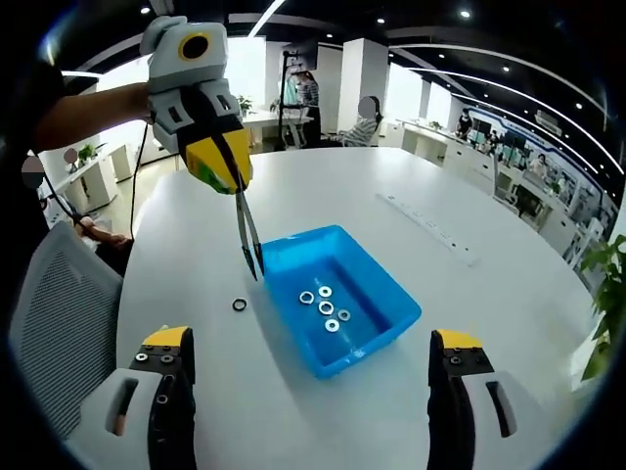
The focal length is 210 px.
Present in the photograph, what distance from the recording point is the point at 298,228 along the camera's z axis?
365mm

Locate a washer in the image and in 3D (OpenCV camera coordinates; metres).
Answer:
(239,304), at (-0.092, 0.079, 0.235)

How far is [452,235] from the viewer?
38.1cm

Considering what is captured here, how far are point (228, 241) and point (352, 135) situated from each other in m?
2.015

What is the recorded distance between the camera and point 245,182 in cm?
13.3

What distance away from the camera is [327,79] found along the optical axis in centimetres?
337.0

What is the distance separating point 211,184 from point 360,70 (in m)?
4.475

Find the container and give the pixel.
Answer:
(391, 324)

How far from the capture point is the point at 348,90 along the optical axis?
3447 millimetres

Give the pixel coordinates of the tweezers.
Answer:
[246, 232]

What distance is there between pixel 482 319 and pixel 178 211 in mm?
615

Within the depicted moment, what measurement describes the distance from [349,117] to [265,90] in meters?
1.807

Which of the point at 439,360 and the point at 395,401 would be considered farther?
the point at 395,401

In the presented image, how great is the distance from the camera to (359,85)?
3.212m

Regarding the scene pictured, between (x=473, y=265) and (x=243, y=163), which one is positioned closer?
(x=243, y=163)

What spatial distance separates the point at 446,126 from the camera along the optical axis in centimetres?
438.9

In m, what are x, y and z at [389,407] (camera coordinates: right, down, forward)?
(0.074, 0.164, 0.142)

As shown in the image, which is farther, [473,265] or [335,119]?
[335,119]

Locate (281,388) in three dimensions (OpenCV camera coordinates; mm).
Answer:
(-32, 143, 160)

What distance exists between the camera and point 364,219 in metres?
0.401
